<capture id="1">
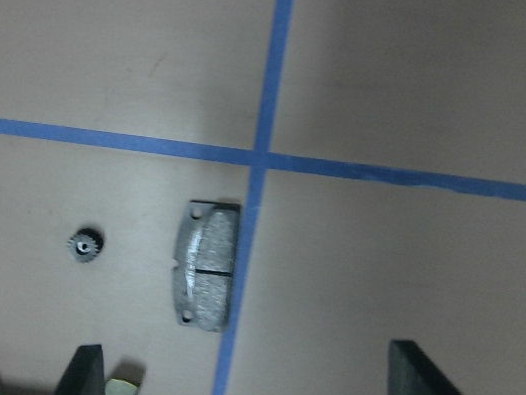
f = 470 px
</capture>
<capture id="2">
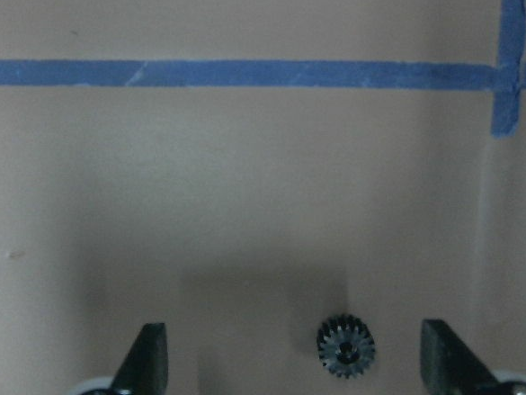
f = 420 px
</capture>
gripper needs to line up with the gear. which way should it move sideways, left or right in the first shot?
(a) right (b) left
(b) left
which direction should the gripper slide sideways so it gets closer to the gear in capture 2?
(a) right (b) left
(a) right
